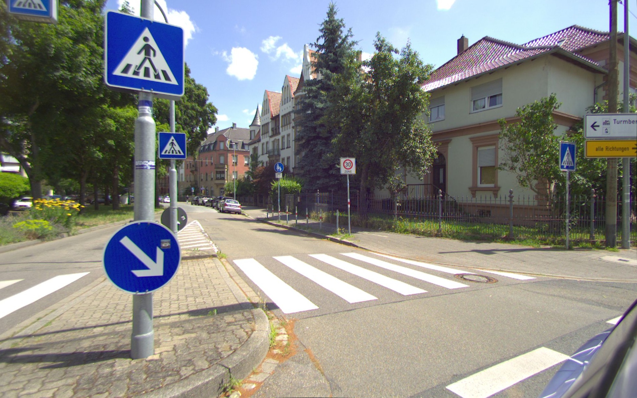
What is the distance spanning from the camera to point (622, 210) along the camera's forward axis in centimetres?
1469

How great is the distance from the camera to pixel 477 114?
55.5 feet

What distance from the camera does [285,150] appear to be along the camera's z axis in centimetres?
4903

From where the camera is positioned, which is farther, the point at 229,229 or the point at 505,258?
the point at 229,229

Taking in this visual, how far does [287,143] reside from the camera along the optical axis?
159ft

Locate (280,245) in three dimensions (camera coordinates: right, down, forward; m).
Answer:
(-1.03, 1.49, 10.17)

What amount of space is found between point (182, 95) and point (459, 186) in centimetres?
1811

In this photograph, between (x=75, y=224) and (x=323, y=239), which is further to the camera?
(x=75, y=224)

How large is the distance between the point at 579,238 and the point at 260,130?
52.2 m

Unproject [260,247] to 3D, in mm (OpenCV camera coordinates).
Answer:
(-1595, 1480, 9717)

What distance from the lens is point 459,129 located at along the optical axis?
1776 cm

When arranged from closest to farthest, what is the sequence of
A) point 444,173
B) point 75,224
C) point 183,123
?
point 75,224 → point 444,173 → point 183,123

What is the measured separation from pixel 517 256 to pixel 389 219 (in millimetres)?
7906

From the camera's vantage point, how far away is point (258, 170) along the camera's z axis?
126 feet

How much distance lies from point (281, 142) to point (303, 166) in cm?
2753

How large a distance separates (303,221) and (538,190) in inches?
451

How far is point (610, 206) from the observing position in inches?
535

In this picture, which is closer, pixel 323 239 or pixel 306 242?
pixel 306 242

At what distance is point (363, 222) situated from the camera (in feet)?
50.2

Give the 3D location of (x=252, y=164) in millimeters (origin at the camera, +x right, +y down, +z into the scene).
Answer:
(-9149, -4339, 48674)

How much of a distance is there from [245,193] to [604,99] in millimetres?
43625

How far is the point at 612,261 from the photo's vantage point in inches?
315

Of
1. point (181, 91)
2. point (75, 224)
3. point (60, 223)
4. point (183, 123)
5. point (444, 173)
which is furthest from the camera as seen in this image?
point (183, 123)
